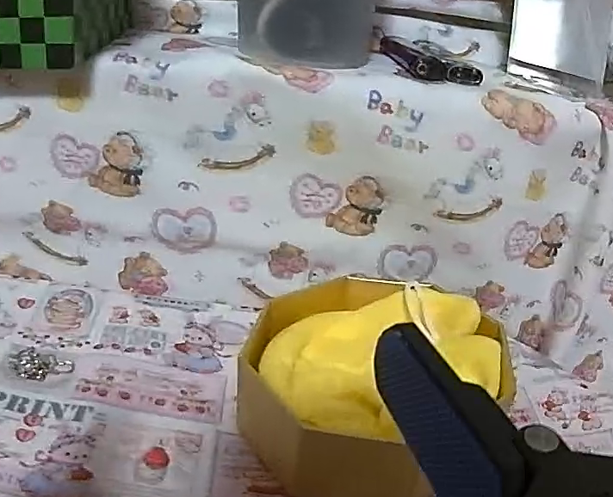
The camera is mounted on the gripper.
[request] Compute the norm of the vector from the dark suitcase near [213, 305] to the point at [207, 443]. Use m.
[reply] Not in view
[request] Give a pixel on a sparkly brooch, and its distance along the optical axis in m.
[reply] [35, 363], 0.240 m
